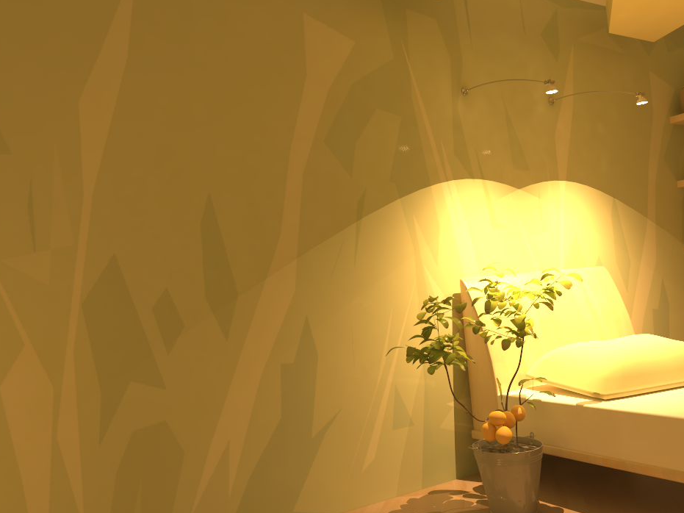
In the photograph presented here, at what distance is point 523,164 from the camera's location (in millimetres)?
3339

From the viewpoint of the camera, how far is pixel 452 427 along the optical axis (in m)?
2.94

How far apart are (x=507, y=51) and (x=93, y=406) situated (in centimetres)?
258

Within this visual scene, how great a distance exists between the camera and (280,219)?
8.46 feet

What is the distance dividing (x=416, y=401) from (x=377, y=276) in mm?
576

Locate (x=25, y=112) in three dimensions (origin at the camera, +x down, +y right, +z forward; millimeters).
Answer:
(-471, -1038, 2117)

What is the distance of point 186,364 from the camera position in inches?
91.5

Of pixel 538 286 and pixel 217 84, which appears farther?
pixel 538 286

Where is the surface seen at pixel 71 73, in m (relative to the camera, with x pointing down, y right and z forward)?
(-0.63, -0.92, 2.21)

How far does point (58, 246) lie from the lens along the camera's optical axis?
84.1 inches

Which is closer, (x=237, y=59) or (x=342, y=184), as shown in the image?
(x=237, y=59)

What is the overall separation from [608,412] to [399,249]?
1056mm

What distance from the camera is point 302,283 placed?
8.54 ft

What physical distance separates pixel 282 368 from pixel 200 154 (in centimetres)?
87

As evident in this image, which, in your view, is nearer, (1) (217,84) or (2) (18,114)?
(2) (18,114)

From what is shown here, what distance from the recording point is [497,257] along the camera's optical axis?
318 cm

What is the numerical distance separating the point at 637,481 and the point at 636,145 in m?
2.03

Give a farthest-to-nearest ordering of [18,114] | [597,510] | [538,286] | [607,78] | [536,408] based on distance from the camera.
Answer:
[607,78] → [538,286] → [536,408] → [597,510] → [18,114]

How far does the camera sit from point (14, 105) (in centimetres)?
210

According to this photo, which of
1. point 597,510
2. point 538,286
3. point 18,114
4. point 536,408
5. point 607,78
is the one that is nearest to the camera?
point 18,114

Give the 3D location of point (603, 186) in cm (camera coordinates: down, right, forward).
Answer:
(-39, 146, 367)

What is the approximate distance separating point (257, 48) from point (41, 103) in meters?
0.86

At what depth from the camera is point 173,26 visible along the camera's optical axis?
2.41m
